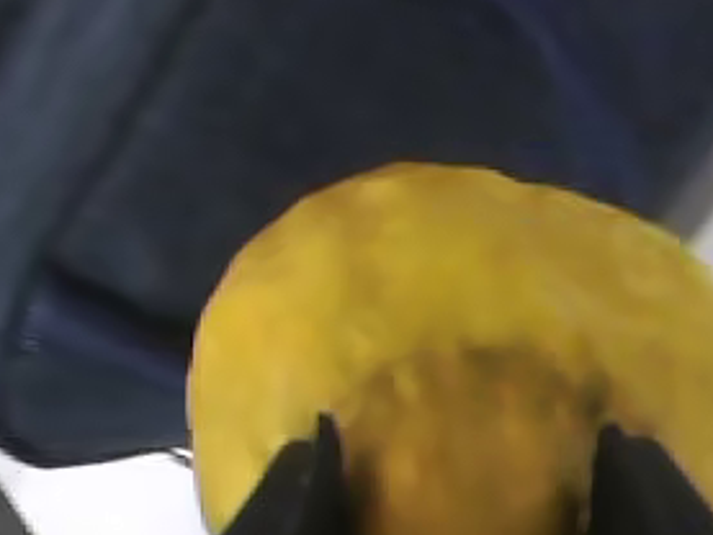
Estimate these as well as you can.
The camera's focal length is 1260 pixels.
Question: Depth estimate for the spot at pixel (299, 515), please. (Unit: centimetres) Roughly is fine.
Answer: 10 centimetres.

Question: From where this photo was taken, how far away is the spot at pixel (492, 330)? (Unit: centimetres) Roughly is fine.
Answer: 13 centimetres.

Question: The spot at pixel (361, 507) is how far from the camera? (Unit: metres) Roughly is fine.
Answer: 0.11 metres.

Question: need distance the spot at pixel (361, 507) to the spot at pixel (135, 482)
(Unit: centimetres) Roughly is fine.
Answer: 43 centimetres.

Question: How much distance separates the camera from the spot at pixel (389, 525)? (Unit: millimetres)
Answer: 110 millimetres.

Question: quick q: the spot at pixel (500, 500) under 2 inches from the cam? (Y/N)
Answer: N.

